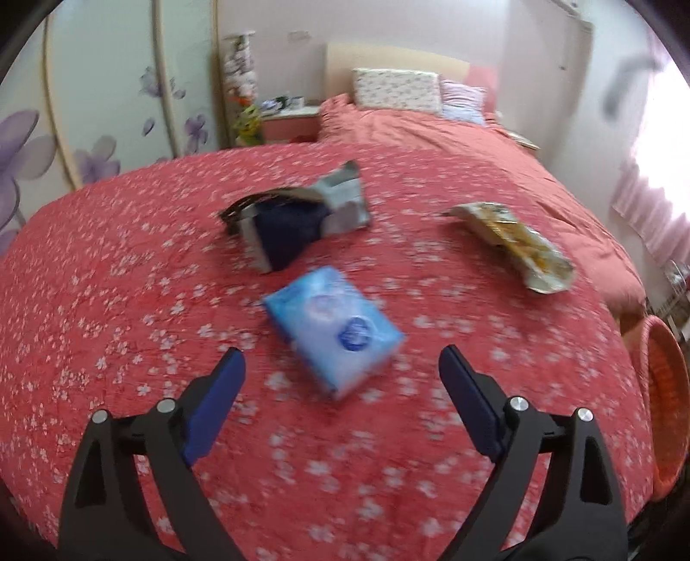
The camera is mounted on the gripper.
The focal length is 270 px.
What's the range from the camera to the red flowered tablecloth at (130,281)? Measure in cm. Number only. -> 18.3
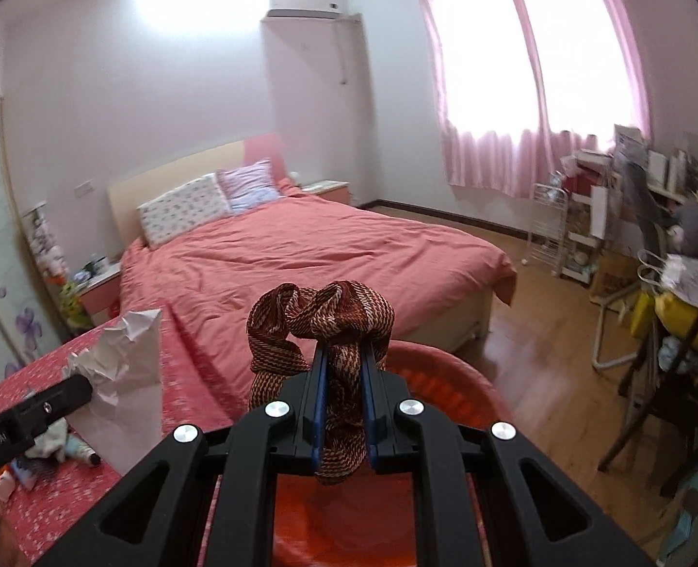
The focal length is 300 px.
What's the range from the camera to the brown woven cloth at (319,318)? Measure in cm. Number only. -> 11.2
